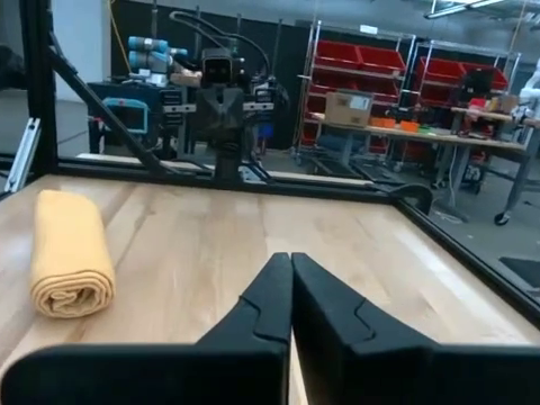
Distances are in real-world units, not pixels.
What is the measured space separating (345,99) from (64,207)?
115.15 inches

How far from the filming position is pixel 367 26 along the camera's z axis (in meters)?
4.097

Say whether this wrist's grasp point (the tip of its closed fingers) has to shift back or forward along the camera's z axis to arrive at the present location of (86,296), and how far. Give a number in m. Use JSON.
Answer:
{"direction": "forward", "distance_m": 0.231}

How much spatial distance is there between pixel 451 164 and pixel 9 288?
395.4 cm

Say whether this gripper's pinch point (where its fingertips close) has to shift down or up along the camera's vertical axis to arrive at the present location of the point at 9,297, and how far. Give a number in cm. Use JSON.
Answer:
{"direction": "down", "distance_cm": 7.6}

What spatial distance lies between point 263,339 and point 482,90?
4467 millimetres

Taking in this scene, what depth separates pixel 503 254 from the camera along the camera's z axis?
107.44 inches

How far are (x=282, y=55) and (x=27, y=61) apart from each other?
11.686ft

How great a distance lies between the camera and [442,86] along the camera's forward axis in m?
3.871

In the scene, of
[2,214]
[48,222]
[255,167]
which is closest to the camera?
[48,222]

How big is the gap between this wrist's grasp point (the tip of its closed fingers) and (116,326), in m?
0.289

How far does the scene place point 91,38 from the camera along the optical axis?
4233 mm

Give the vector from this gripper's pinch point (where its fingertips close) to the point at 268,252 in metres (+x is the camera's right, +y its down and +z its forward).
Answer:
(-0.009, 0.052, 0.406)

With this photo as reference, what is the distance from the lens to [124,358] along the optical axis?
0.110 ft

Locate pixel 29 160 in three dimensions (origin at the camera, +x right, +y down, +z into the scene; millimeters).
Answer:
(-426, -75, 624)

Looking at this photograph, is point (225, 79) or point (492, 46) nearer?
point (225, 79)

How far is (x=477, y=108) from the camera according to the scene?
3.633 meters

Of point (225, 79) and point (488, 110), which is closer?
point (225, 79)

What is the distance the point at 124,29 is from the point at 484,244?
385.0 cm

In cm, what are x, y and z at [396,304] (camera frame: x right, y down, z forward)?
(15.0, 12.1, 43.7)

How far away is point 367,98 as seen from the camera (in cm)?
307.8

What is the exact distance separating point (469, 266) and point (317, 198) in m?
0.308

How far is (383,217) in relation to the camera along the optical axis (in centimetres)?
70.6

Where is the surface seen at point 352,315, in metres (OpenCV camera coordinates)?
(0.015, 0.021, 0.068)

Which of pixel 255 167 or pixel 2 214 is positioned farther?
pixel 255 167

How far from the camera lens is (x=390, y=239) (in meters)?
0.618

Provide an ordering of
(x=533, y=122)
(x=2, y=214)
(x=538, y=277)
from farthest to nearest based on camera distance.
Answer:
(x=533, y=122) → (x=538, y=277) → (x=2, y=214)
